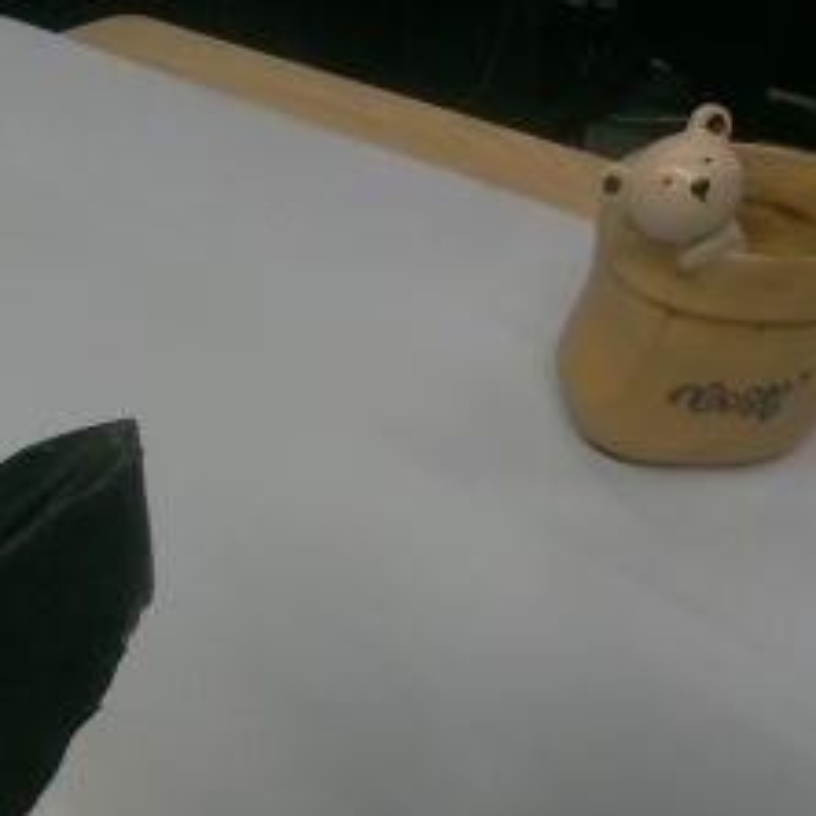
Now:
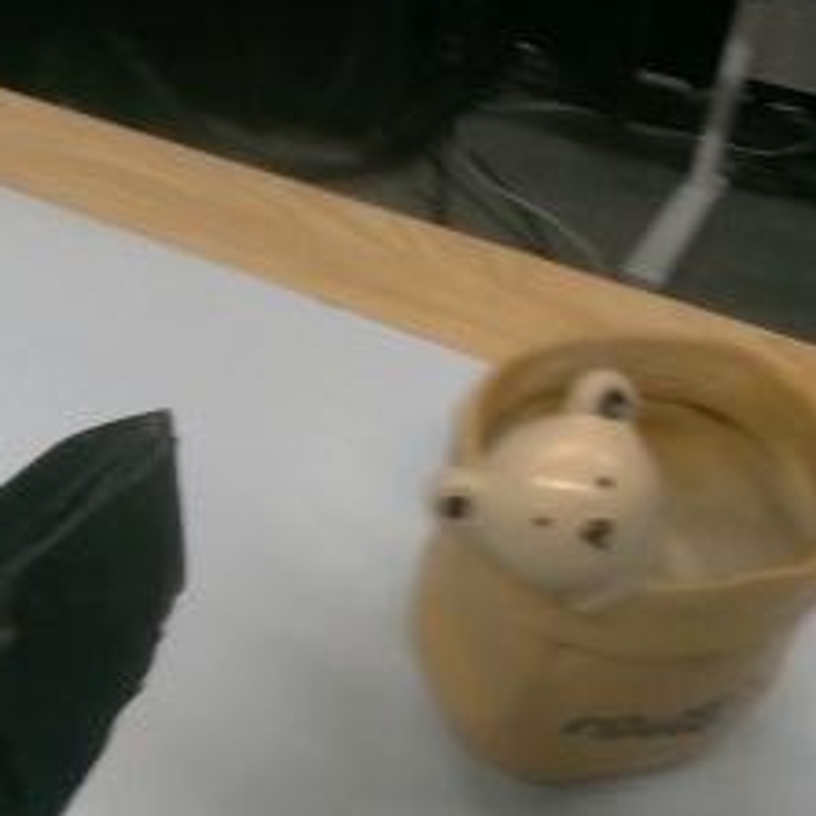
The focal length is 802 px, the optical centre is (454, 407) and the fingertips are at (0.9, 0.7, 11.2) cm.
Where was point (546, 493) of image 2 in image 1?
[669, 173]
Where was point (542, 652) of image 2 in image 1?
[656, 321]
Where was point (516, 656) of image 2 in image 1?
[638, 328]
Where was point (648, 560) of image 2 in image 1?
[733, 237]
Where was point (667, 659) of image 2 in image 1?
[743, 325]
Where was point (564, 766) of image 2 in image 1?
[665, 444]
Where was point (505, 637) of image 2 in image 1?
[630, 315]
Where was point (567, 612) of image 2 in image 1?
[676, 273]
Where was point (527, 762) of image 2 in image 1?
[638, 441]
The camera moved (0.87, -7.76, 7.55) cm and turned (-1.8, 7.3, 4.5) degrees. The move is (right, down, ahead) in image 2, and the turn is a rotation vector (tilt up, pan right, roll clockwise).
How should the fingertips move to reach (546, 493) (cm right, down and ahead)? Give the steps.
In image 1: (669, 173)
Lens distortion: small
Without the rotation = (669, 173) rotated by (1.8, -7.3, -4.5) degrees = (545, 139)
Disparity in y = 139 − 493 = -354 px
Pixels from centre = 139 − 407 = -268 px
Depth = (focal length × move down − pixels from centre × move ahead) / disparity = (802 × (-7.76) − (-268) × 7.55) / (-354) = (-6223.52 − (-2023.4)) / (-354) = -4200.12 / (-354) = 11.9 cm
Right of the camera = (x − centre x) × depth / focal length = (546 − 454) × 11.9 / 802 = 1.4 cm
Down from the camera = (y − centre y) × depth / focal length = (493 − 407) × 11.9 / 802 = 1.3 cm
From the fingertips = (right, down, depth) − fingertips = (1.4, 1.3, 11.9) − (0.9, 0.7, 11.2) = (0.5, 0.6, 0.7) cm
Between the fingers? yes
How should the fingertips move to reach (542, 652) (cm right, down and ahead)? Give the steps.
In image 1: (656, 321)
Lens distortion: small
Without the rotation = (656, 321) rotated by (1.8, -7.3, -4.5) degrees = (543, 286)
Disparity in y = 286 − 652 = -366 px
Pixels from centre = 286 − 407 = -121 px
Depth = (focal length × move down − pixels from centre × move ahead) / disparity = (802 × (-7.76) − (-121) × 7.55) / (-366) = (-6223.52 − (-913.55)) / (-366) = -5309.97 / (-366) = 14.5 cm
Right of the camera = (x − centre x) × depth / focal length = (542 − 454) × 14.5 / 802 = 1.6 cm
Down from the camera = (y − centre y) × depth / focal length = (652 − 407) × 14.5 / 802 = 4.4 cm
From the fingertips = (right, down, depth) − fingertips = (1.6, 4.4, 14.5) − (0.9, 0.7, 11.2) = (0.7, 3.7, 3.3) cm
Between the fingers? no
